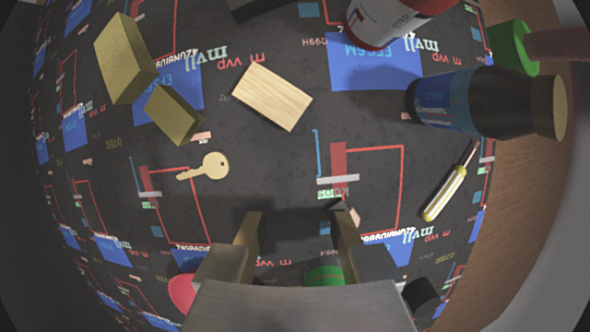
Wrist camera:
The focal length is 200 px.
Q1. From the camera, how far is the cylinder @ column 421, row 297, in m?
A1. ~0.177 m.

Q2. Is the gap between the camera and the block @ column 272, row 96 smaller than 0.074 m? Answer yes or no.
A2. No.

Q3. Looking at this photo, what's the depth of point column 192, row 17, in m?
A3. ~0.132 m.

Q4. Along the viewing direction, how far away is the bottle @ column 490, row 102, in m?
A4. ~0.062 m.

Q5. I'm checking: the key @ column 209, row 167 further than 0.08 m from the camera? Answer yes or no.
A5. Yes.

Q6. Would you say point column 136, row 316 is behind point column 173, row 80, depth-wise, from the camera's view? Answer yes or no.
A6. Yes.

